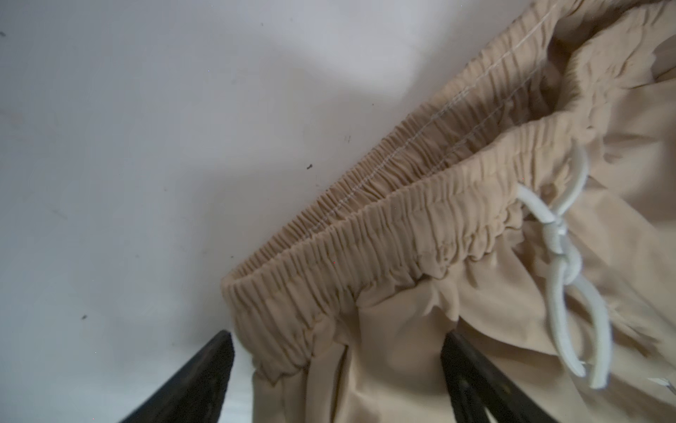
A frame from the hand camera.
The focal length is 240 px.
The knotted white drawstring near (560, 252) sits 0.10 meters from the gripper's fingertips.
The gripper-frame move from the fingertips to the gathered waistband near (365, 238) is 0.01 meters right, 0.04 meters up and 0.01 meters forward.
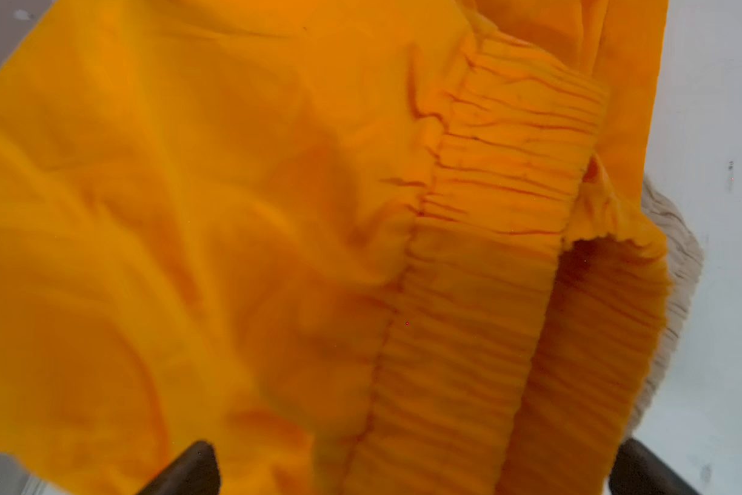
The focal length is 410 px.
The waistband near (513, 175) sits 0.07 meters from the gripper's fingertips.
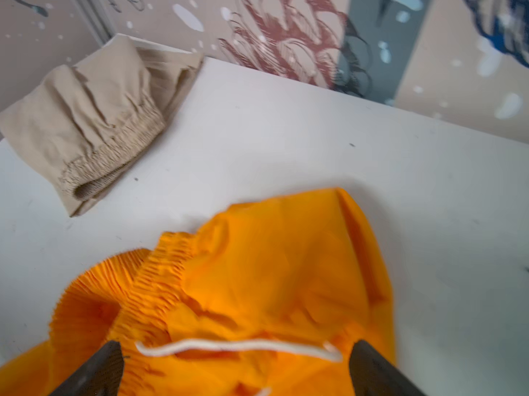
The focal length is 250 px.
The beige shorts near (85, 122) sit 0.38 meters from the gripper's fingertips.
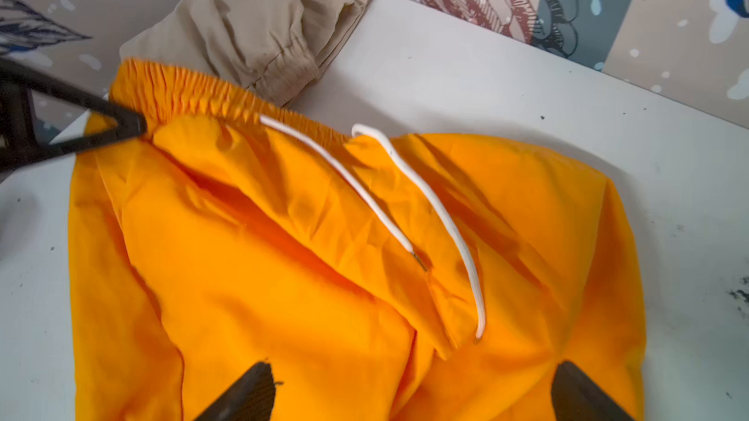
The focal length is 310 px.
The beige shorts near (260, 33) sit 0.40 meters from the gripper's fingertips.
